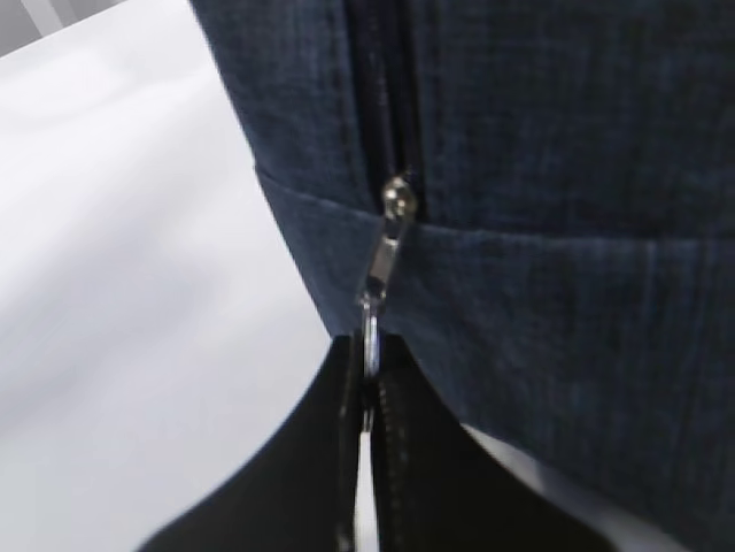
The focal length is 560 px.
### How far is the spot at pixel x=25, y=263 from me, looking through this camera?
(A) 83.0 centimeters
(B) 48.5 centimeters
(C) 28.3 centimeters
C

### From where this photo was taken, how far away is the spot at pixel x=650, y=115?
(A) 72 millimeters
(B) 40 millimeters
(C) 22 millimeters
A

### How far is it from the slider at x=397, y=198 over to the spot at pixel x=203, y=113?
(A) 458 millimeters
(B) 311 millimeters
B

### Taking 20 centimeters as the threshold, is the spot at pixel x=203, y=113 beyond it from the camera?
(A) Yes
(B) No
A

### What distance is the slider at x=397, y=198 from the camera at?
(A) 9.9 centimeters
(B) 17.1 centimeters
A

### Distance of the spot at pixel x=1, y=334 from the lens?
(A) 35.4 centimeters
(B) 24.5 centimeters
B

